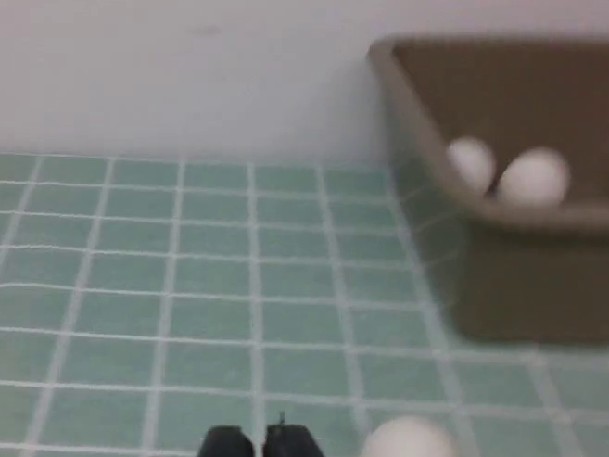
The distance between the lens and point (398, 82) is 486 mm.
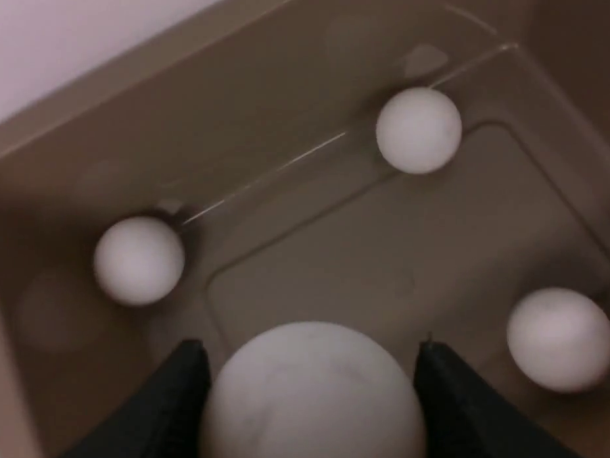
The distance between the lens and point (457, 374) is 99 mm.
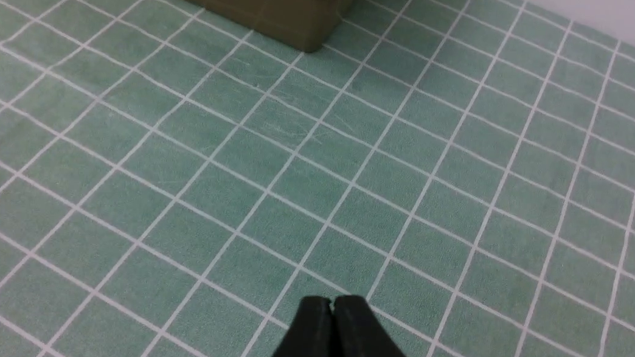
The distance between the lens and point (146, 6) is 478 mm.
